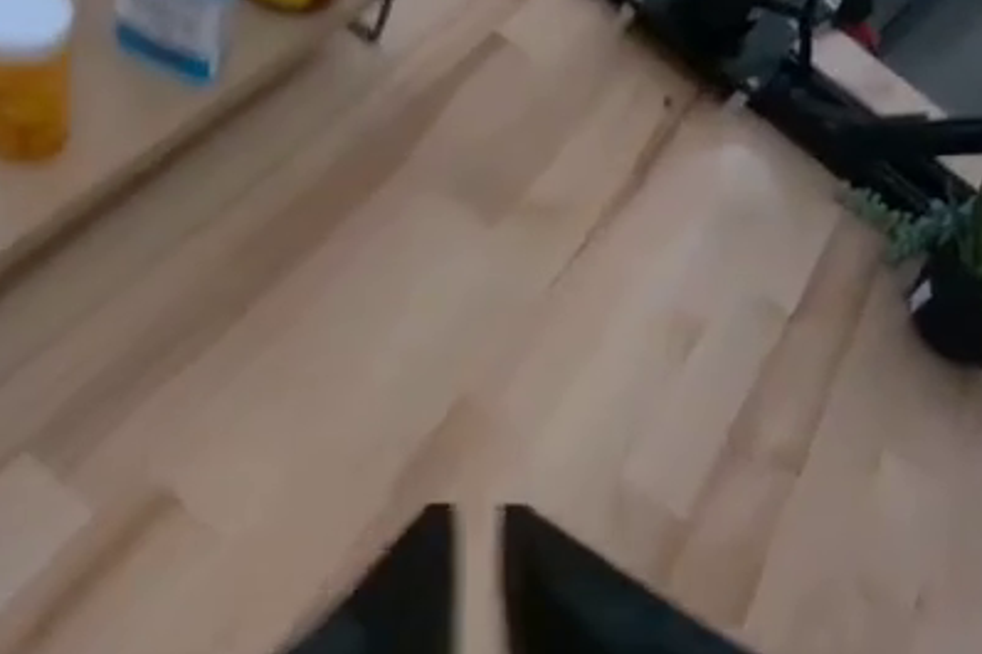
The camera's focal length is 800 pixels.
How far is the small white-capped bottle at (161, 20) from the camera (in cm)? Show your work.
Real size ≈ 5.3 cm
Edges: (117, 20), (230, 20)
Size in pixels = 230 − 117 = 113 px
Distance = focal length × real size ÷ size in pixels = 800 × 5.3 ÷ 113 = 37.5 cm
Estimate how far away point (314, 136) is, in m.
0.46
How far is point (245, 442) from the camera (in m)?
0.37
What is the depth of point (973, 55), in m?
2.80
